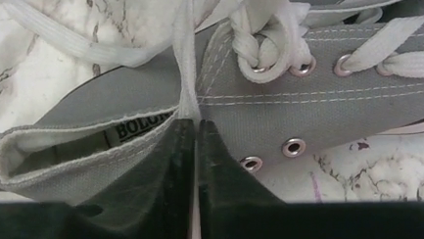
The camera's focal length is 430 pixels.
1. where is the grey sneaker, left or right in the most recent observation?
Right.
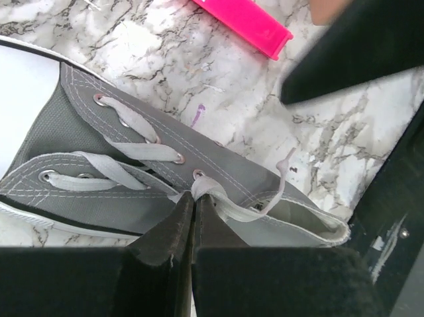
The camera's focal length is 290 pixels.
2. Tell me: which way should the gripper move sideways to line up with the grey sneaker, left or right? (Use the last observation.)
Left.
